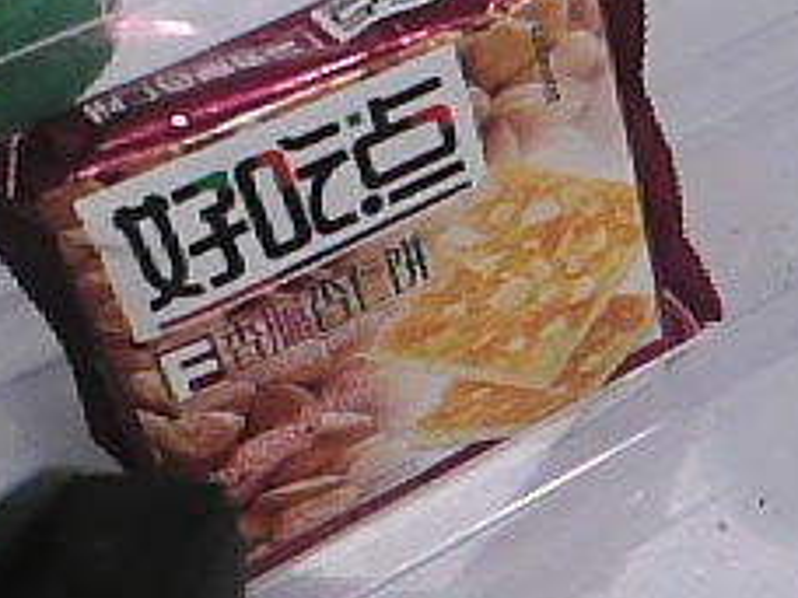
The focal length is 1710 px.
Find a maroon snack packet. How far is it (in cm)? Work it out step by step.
Position in the image: (334, 253)
Opposite edges: (79, 382), (646, 99)
Span in pixels = sqrt((646 - 79)^2 + (382 - 99)^2) = 634 px
Physical span: about 13.3 cm
Distance = focal length * physical span / span in pixels = 1710 * 13.3 / 634 = 35.9 cm
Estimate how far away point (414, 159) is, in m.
0.353
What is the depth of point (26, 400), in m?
0.437
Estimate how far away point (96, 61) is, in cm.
34.6
